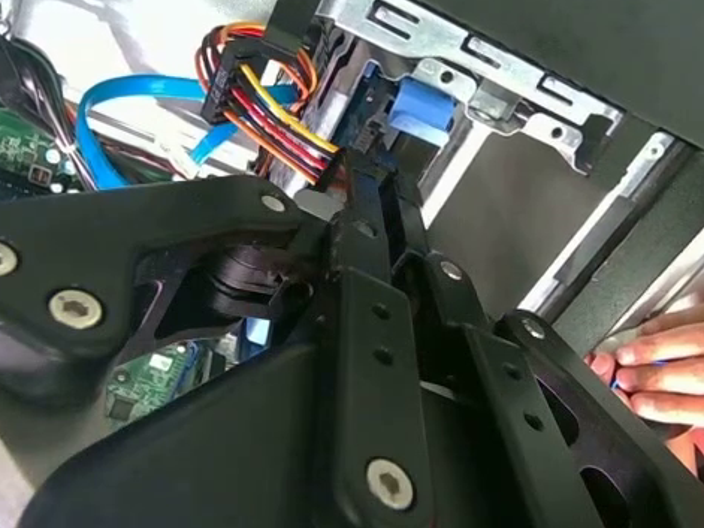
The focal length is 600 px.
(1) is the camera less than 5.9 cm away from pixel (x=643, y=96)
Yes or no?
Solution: No
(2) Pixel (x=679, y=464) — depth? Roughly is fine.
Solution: Around 10 cm
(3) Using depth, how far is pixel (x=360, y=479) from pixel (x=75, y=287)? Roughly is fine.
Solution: Around 4 cm
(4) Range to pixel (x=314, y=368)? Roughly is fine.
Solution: Around 8 cm
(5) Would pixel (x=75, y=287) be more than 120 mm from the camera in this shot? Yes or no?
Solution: No
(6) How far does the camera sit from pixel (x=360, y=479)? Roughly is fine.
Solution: Around 6 cm
